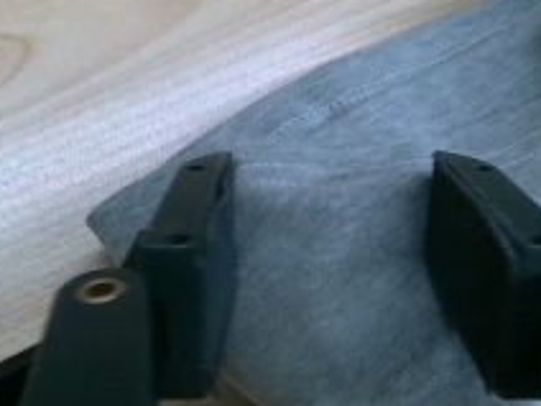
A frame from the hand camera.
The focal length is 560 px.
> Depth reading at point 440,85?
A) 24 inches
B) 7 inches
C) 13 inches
B
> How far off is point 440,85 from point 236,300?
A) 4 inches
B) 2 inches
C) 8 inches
A
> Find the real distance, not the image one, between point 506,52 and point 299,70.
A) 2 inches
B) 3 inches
B
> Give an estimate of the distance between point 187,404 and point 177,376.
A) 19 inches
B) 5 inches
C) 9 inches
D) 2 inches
D
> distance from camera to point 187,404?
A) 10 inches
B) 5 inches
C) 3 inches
B
